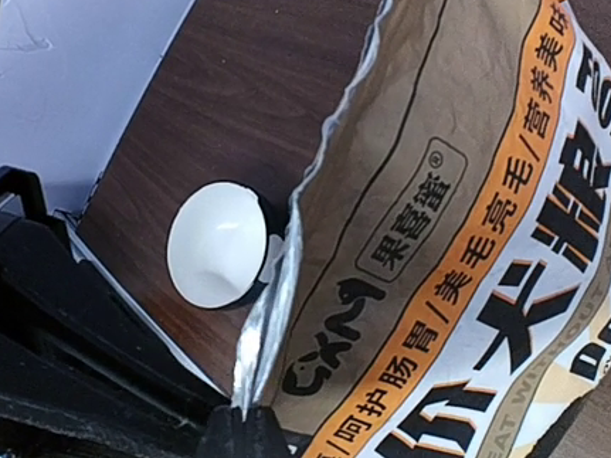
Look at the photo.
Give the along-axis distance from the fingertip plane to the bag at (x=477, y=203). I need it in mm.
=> Depth-wise, along the approach, the bag at (x=477, y=203) lies in front of the fingers by 42 mm.
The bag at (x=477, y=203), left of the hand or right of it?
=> For alignment with the bag at (x=477, y=203), the direction of travel is right.
